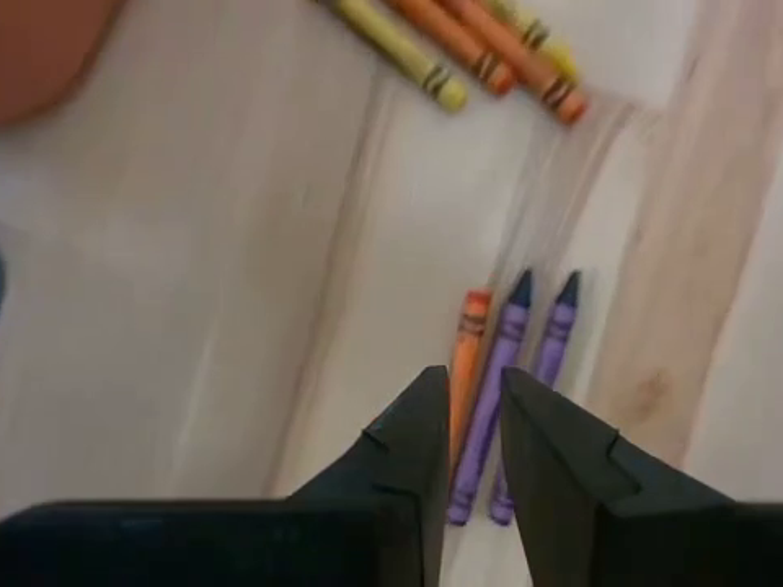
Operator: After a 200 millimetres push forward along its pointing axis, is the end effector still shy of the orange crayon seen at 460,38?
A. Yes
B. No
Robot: B
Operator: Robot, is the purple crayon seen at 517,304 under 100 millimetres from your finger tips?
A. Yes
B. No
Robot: A
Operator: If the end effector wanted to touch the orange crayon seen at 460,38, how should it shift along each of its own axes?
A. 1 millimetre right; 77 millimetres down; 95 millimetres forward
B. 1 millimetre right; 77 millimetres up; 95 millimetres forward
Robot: B
